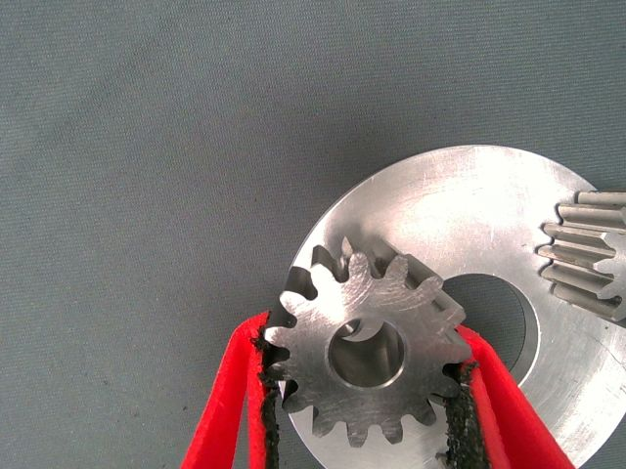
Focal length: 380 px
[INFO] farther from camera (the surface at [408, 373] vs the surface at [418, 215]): The surface at [418, 215]
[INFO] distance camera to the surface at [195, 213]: 12.3 cm
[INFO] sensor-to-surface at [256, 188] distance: 12.3 cm
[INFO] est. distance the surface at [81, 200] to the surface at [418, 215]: 10.7 cm
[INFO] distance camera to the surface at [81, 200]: 12.0 cm
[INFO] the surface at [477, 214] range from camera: 12.2 cm
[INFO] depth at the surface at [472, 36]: 12.1 cm
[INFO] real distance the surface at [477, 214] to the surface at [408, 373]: 6.6 cm
